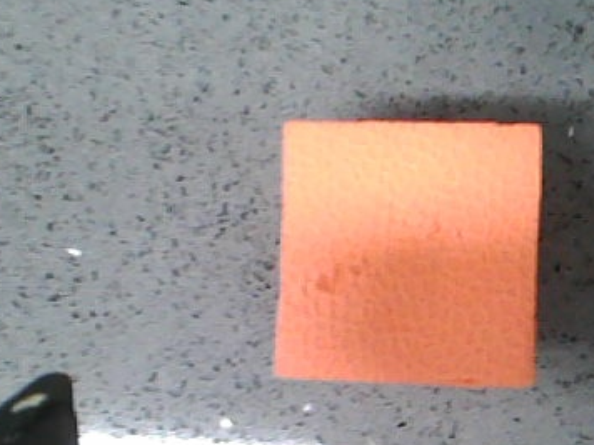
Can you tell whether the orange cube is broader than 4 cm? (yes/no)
yes

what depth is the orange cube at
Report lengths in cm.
~18.8 cm

